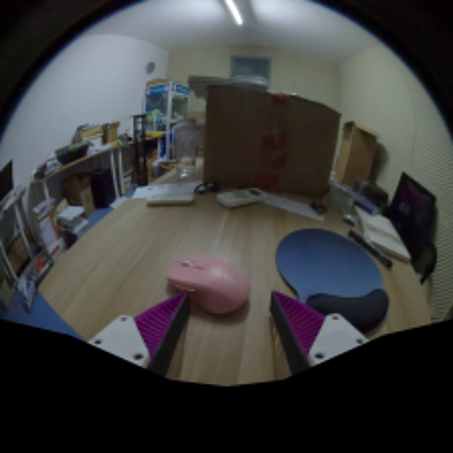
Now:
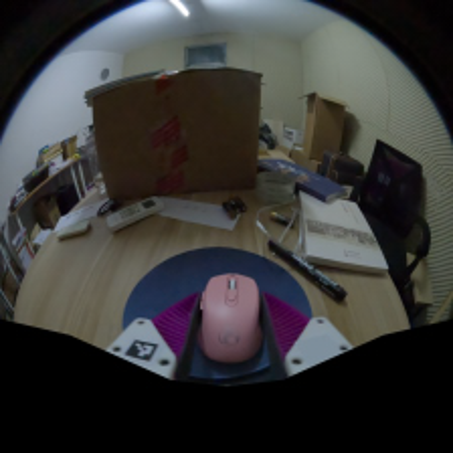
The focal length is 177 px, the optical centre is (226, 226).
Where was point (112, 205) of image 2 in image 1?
[211, 187]
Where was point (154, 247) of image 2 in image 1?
[276, 224]
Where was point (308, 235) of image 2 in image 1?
[368, 231]
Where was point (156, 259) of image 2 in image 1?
[283, 231]
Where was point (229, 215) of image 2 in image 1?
[317, 212]
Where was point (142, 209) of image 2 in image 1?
[252, 195]
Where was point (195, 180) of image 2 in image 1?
[286, 183]
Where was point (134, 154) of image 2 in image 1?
[243, 149]
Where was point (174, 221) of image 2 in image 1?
[281, 209]
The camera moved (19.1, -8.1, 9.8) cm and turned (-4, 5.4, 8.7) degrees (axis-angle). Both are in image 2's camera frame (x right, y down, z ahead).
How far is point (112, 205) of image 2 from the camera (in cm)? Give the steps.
Match in image 1: (211, 187)
Lens distortion: too large to triangulate
Estimated depth ~ 38.1 cm
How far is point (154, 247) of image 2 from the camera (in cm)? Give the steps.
Match in image 1: (276, 224)
Lens distortion: too large to triangulate
Estimated depth ~ 28.1 cm
